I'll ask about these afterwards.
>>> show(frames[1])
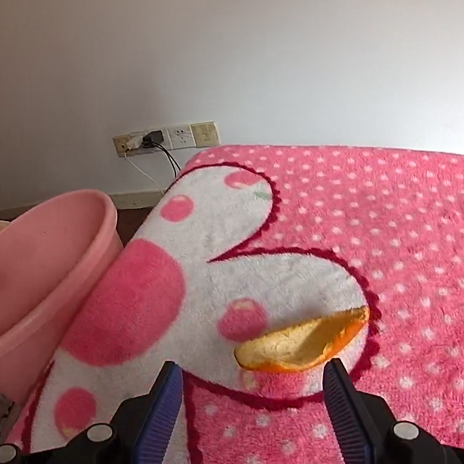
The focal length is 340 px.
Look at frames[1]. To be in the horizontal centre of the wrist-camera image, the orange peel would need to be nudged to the left.
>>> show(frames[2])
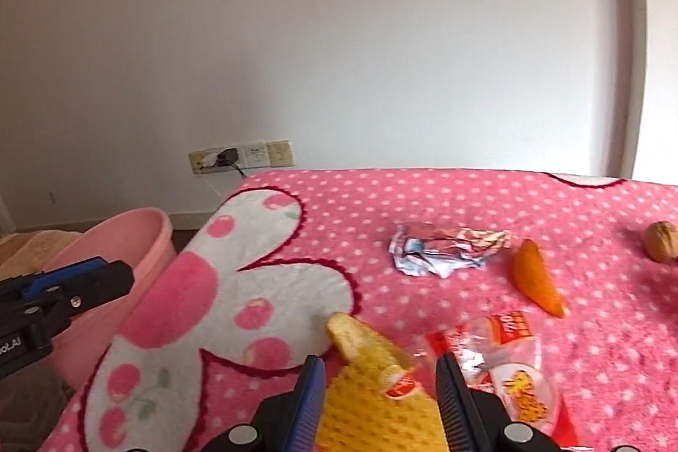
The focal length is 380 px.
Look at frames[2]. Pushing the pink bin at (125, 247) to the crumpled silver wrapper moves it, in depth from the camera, closer
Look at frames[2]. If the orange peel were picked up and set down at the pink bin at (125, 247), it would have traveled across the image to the left.
